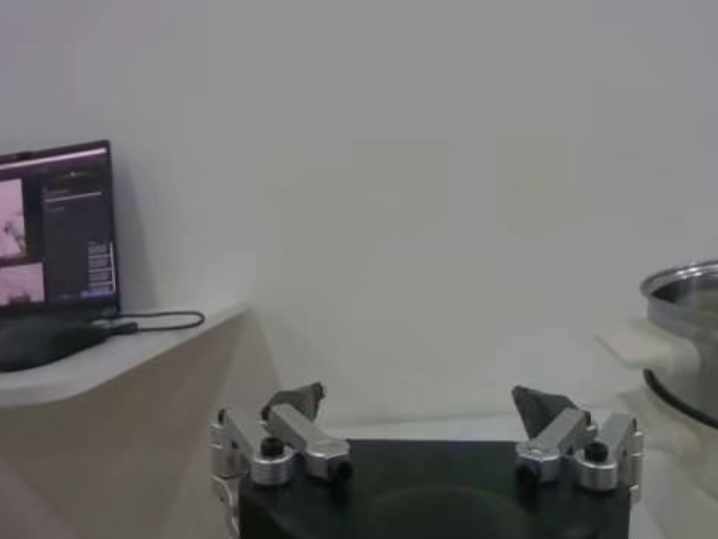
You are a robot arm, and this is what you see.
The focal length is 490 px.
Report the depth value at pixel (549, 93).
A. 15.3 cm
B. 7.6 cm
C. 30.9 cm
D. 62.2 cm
D. 62.2 cm
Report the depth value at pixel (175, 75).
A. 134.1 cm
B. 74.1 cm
B. 74.1 cm
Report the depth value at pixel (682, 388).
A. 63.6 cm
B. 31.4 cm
B. 31.4 cm
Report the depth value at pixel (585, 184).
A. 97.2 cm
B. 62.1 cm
B. 62.1 cm
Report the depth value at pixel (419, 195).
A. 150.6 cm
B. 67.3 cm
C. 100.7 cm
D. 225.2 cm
B. 67.3 cm
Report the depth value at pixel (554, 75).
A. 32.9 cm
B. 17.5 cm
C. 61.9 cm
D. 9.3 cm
C. 61.9 cm
